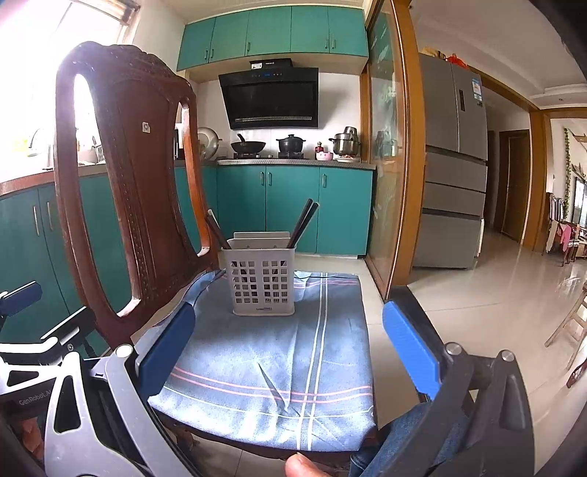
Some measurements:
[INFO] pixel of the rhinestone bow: not in this picture
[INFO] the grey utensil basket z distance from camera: 0.45 m
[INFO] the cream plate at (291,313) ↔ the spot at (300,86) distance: no cream plate visible
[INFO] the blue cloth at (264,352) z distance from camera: 0.36 m
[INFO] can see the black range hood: yes
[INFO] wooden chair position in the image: (139,191)
